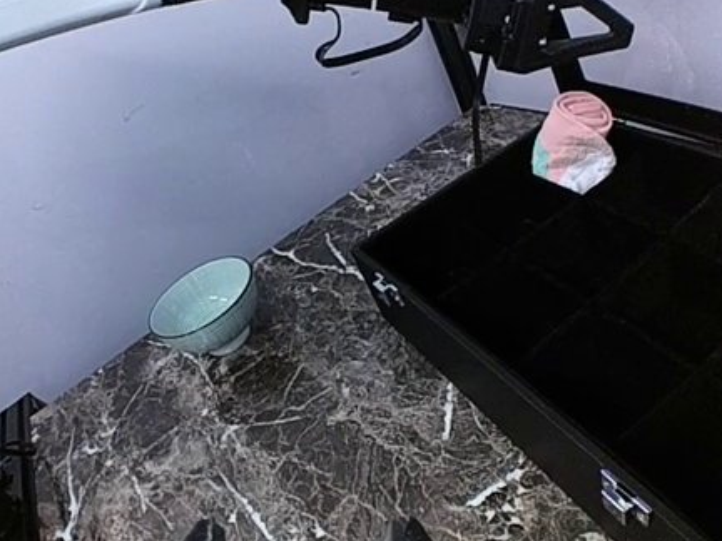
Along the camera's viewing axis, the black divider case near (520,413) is 295 millimetres out.
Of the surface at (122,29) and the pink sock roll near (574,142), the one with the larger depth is the surface at (122,29).
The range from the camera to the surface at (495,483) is 323 millimetres.
